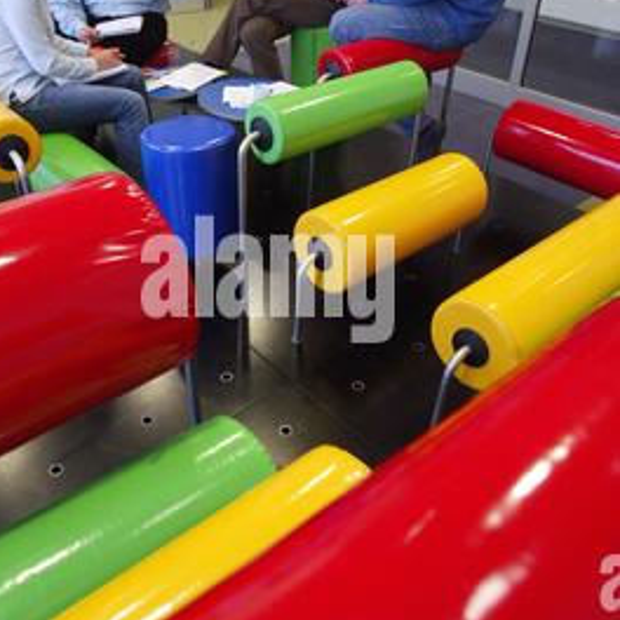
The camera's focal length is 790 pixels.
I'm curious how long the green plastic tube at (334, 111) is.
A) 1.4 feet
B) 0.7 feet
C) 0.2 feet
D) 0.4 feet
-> A
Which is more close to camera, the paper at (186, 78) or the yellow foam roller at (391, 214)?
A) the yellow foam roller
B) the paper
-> A
